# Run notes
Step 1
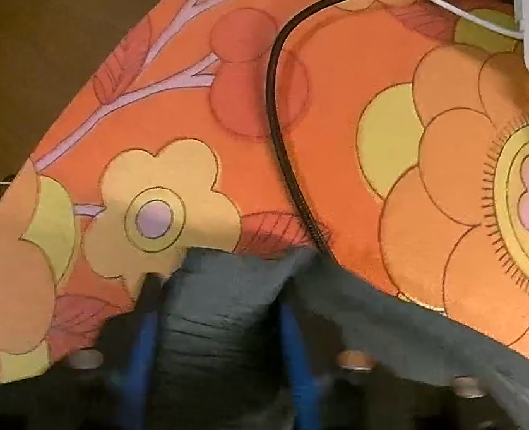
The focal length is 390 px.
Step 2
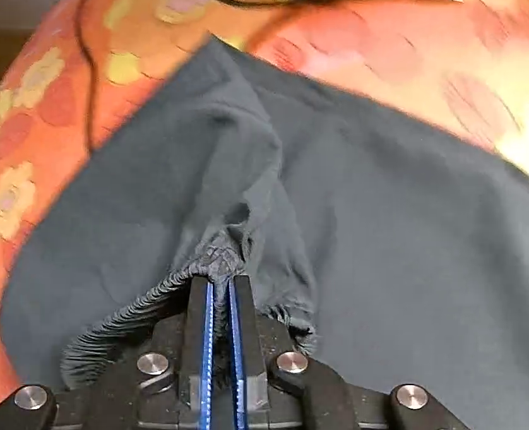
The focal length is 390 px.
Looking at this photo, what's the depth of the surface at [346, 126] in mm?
175
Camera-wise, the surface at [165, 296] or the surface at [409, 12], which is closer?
surface at [165, 296]
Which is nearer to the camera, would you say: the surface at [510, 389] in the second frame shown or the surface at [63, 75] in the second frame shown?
surface at [510, 389] in the second frame shown
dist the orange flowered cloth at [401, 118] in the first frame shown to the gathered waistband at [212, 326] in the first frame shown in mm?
101
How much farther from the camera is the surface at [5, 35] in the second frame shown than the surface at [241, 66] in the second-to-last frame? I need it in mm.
817
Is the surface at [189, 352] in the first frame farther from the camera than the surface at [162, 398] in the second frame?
Yes
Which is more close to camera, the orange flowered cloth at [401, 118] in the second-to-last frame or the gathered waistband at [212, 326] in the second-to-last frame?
gathered waistband
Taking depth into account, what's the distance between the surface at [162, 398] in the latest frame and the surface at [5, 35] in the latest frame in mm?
1373
